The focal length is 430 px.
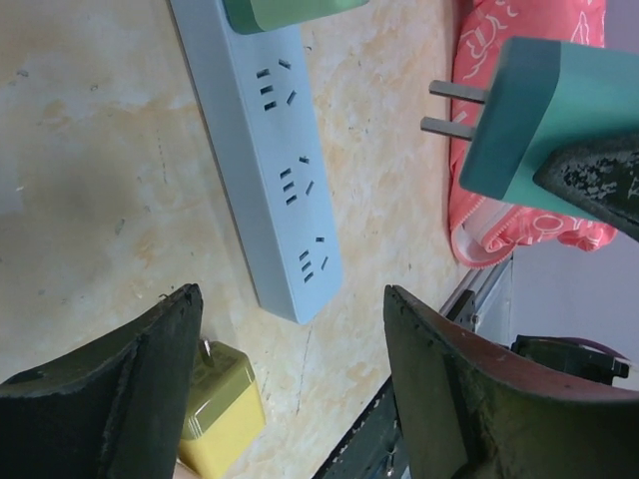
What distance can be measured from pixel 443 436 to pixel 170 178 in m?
0.135

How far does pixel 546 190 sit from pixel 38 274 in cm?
15.5

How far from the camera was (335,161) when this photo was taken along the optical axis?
0.881ft

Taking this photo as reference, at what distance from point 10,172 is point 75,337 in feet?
0.199

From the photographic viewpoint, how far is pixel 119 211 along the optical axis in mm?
155

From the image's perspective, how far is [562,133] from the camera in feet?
0.363

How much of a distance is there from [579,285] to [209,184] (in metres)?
0.669

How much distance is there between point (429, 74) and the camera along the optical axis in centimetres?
36.5

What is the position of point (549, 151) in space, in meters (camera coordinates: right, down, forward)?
(0.059, -0.023, 0.115)

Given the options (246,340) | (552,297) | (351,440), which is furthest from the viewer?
(552,297)

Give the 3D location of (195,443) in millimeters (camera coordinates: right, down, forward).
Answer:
(-50, 81, 168)

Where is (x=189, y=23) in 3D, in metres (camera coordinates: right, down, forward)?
(-0.049, -0.081, 0.158)

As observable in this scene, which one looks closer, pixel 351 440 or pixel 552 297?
pixel 351 440

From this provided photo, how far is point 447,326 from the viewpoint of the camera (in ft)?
0.353

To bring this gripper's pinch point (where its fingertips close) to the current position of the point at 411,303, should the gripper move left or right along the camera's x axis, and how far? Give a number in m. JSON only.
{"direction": "right", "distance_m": 0.036}

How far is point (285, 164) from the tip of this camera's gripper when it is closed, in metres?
0.064

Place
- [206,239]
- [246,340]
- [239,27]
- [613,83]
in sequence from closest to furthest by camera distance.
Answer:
[613,83]
[239,27]
[206,239]
[246,340]

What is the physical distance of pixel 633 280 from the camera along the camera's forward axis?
25.01 inches

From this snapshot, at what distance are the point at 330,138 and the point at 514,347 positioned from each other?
0.294 metres

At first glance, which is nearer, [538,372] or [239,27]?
[538,372]

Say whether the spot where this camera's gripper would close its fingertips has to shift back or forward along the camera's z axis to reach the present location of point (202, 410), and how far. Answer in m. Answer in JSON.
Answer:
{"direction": "forward", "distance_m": 0.019}

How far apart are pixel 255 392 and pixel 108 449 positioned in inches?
4.99

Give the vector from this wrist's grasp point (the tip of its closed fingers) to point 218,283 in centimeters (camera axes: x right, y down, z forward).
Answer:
(-3.8, 0.2, 5.2)

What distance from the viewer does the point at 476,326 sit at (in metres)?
0.559

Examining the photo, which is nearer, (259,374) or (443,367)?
(443,367)

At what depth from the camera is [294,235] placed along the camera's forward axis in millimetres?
199

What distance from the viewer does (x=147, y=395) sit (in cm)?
9.0
